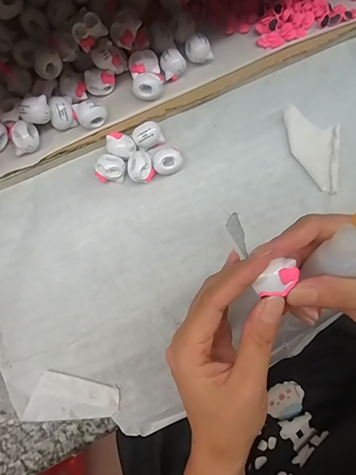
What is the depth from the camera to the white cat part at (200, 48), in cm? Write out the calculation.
Edges: (193, 34), (203, 62)
Physical size across the view ≈ 2.6 cm
Size in the image = sqrt((203 - 193)^2 + (62 - 34)^2) = 30 px
Focal length ≈ 340 px
Distance from the camera = focal length * physical size / size in the image = 340 * 2.6 / 30 = 29.5 cm
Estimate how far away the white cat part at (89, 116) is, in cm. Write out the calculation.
Edges: (73, 114), (108, 114)
Physical size across the view ≈ 2.9 cm
Size in the image = 108 - 73 = 35 px
Distance from the camera = focal length * physical size / size in the image = 340 * 2.9 / 35 = 28.2 cm
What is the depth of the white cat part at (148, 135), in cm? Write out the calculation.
Edges: (133, 141), (161, 129)
Physical size across the view ≈ 2.6 cm
Size in the image = sqrt((161 - 133)^2 + (141 - 129)^2) = 30 px
Distance from the camera = focal length * physical size / size in the image = 340 * 2.6 / 30 = 29.5 cm
